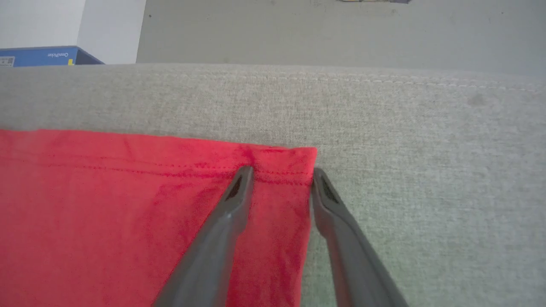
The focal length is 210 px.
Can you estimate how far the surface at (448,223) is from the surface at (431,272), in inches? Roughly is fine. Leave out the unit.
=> 1
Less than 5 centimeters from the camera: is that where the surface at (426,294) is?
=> nope
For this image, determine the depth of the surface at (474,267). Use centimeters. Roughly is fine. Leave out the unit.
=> 10
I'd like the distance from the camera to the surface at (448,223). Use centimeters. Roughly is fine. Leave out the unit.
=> 11
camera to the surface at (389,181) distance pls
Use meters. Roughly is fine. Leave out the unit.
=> 0.12
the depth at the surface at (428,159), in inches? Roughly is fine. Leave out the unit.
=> 5
